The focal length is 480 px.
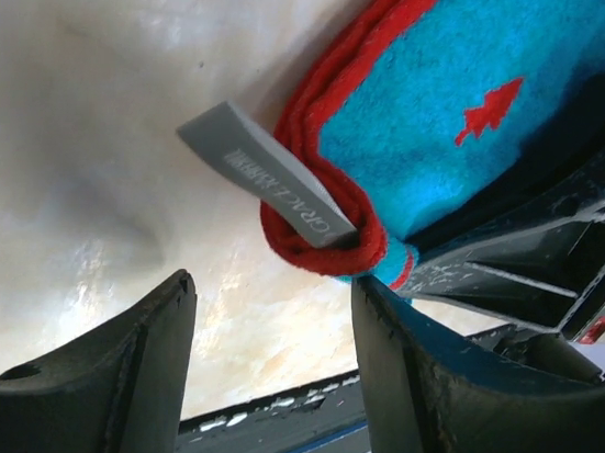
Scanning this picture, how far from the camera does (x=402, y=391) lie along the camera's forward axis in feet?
0.302

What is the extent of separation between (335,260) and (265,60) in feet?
0.191

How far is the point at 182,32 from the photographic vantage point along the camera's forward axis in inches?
4.39

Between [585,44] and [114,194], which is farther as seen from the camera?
[585,44]

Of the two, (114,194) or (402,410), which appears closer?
(402,410)

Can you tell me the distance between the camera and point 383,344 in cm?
10.7

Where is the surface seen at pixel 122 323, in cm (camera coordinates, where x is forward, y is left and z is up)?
(9.8, 3.8, -2.0)

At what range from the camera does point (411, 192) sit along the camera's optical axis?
0.612 feet

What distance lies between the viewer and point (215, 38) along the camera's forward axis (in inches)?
4.63

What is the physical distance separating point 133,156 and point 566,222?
0.514 feet

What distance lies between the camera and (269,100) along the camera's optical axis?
0.457 feet

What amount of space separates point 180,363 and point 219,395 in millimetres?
113

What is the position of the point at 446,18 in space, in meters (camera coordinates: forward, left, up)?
(0.145, -0.043, 0.063)

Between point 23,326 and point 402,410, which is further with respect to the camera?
point 23,326

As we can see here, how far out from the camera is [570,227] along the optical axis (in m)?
0.198

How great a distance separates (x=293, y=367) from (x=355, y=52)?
0.570ft

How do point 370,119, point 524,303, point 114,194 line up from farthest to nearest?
point 524,303 > point 370,119 > point 114,194

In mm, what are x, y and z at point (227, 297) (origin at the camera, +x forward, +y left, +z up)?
(184, 29, -28)

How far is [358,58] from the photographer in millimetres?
133

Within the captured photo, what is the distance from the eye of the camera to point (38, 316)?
0.136 m

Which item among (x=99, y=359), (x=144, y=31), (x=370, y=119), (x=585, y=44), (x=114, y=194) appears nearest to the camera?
(x=99, y=359)

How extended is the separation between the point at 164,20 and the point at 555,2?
138mm

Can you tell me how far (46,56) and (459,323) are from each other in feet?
1.107
